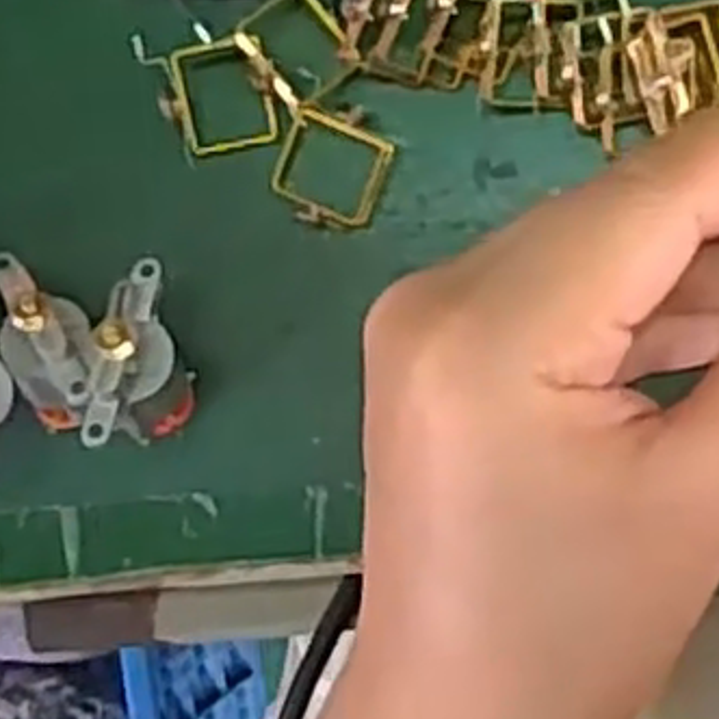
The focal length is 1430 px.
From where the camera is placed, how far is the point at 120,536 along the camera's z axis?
0.284 m

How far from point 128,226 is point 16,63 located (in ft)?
0.136

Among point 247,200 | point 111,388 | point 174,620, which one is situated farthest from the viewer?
point 174,620

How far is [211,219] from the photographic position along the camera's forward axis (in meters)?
0.282

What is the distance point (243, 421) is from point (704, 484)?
99 mm

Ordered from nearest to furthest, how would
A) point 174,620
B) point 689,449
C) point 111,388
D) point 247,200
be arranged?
1. point 689,449
2. point 111,388
3. point 247,200
4. point 174,620

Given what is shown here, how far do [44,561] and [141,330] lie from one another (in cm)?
6.0

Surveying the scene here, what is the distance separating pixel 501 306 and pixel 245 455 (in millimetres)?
91

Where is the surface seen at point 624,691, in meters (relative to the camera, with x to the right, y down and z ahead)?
(0.042, 0.052, 0.222)

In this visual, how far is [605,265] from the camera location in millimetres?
204

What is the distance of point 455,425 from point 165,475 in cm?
9.1

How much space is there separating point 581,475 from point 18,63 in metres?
0.151

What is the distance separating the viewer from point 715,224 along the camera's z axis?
21.0 centimetres

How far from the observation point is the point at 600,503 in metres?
0.213

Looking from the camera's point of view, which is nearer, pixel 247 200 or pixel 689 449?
pixel 689 449

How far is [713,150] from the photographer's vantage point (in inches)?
8.22

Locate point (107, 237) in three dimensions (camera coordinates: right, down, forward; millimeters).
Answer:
(-50, -24, 286)

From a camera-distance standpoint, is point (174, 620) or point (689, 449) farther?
point (174, 620)

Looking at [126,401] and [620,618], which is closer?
[620,618]

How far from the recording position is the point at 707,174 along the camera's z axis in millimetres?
207

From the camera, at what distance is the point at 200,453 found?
28.1 cm

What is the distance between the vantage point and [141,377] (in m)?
0.256

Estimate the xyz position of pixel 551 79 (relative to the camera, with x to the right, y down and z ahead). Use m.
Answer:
(0.035, -0.051, 0.261)
